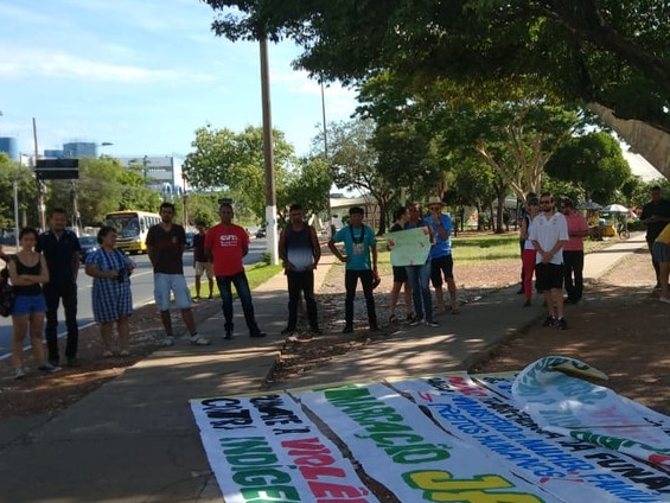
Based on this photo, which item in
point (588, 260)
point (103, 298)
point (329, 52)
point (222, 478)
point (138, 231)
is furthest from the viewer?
point (138, 231)

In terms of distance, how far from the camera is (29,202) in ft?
254

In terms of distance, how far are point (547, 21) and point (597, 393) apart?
30.4ft

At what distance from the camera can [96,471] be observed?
532 cm

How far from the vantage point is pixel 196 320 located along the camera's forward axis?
43.2ft

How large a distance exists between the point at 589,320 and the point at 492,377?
3.95 m

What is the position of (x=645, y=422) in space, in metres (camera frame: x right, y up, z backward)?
(2.13, -1.18, -5.65)

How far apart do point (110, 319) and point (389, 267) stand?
14.1 metres

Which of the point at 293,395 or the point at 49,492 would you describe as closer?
the point at 49,492

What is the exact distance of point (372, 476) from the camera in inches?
190

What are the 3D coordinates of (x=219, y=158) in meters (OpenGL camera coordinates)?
(-8.15, 6.67, -61.63)

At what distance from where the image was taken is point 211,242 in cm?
1031

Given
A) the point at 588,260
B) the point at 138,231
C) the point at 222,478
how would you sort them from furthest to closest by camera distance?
the point at 138,231
the point at 588,260
the point at 222,478

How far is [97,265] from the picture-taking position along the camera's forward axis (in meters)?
9.30

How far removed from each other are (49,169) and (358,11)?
37.5 meters

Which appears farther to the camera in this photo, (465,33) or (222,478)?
(465,33)

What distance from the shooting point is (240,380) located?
309 inches

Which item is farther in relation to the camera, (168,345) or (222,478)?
(168,345)

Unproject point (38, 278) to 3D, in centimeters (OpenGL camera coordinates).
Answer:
(-290, -26, -868)

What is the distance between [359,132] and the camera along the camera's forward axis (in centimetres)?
5512

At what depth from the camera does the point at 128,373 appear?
331 inches

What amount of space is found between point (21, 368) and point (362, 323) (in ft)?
15.2

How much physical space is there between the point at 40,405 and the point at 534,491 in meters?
4.68
